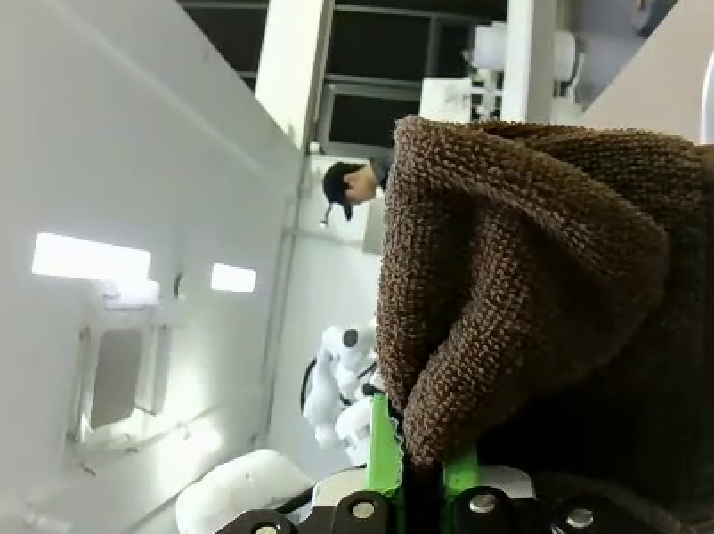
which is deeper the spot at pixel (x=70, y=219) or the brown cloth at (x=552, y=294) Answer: spot at pixel (x=70, y=219)
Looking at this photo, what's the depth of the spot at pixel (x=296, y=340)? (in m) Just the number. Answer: 5.87
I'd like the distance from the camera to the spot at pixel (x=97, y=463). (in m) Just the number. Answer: 3.00
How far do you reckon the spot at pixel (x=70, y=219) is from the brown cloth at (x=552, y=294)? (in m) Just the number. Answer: 2.82
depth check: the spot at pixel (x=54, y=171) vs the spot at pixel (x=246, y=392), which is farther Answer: spot at pixel (x=246, y=392)
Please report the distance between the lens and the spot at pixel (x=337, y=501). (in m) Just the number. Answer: 0.11
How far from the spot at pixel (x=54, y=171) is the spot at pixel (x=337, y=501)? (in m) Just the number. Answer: 2.69
